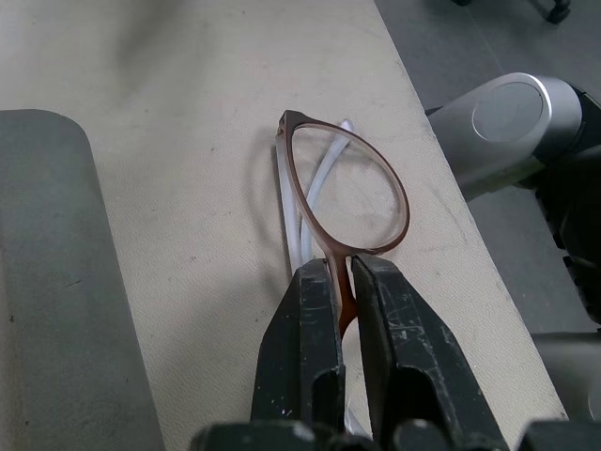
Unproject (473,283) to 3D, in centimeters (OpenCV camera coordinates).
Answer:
(6.1, 2.0, 12.9)

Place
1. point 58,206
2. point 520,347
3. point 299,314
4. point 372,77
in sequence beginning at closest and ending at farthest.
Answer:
point 299,314 < point 58,206 < point 520,347 < point 372,77

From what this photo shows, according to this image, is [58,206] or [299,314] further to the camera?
[58,206]

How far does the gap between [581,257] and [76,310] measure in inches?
11.86

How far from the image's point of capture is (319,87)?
0.495 ft

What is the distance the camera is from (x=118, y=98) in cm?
13.8

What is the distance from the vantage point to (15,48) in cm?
14.1

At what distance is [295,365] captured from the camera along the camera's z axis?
6.3 centimetres

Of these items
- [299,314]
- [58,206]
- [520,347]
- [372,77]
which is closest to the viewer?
[299,314]

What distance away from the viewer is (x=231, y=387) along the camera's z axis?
0.108m

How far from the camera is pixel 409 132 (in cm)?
14.9

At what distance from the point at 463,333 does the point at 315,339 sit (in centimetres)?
7.8

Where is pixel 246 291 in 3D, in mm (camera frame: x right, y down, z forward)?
(-17, 21, 119)

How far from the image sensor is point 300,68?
153 mm

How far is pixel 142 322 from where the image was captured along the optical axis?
11.0cm

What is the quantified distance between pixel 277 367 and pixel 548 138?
0.968ft

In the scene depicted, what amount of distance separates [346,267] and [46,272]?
2.99 inches

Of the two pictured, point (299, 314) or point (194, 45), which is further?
point (194, 45)

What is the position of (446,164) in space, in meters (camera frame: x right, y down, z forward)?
(0.058, -0.025, 0.146)

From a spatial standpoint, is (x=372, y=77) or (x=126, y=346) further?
(x=372, y=77)

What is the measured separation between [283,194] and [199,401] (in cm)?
7.0

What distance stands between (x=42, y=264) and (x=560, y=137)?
1.062 ft

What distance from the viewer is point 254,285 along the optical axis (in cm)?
12.0
